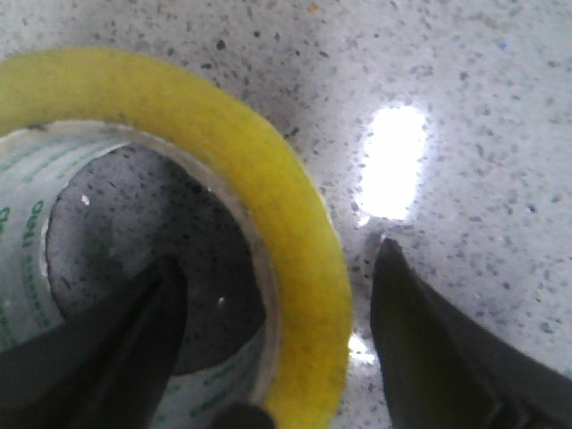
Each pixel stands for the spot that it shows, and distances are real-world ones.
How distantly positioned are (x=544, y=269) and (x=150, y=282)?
4.51 inches

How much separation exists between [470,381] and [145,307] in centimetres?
6.5

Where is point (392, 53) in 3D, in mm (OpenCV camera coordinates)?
(32, -43, 132)

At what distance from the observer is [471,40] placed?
131 millimetres

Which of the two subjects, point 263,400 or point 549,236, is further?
point 549,236

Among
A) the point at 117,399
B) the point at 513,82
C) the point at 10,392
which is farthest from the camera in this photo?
the point at 513,82

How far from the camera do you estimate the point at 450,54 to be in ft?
0.43

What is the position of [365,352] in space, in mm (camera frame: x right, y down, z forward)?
(25, 50, 140)

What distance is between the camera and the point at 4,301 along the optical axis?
124 mm

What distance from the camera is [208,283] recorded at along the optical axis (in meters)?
0.14

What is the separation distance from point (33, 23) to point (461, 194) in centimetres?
14.3

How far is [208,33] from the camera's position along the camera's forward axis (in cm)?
13.5

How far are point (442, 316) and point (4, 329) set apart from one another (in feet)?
0.38

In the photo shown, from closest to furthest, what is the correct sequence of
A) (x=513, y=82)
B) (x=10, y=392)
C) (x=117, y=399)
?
(x=10, y=392), (x=117, y=399), (x=513, y=82)

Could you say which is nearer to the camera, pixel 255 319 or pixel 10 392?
pixel 10 392

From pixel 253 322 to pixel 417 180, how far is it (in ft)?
0.23

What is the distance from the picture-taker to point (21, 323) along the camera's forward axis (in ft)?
0.42

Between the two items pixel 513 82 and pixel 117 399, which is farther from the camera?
pixel 513 82

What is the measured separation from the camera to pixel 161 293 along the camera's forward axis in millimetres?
102

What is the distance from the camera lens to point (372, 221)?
0.14m

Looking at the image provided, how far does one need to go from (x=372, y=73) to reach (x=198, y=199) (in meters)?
0.07

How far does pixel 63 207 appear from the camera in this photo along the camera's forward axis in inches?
5.65

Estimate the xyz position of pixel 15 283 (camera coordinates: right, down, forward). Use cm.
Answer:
(-8.0, 2.6, 13.0)
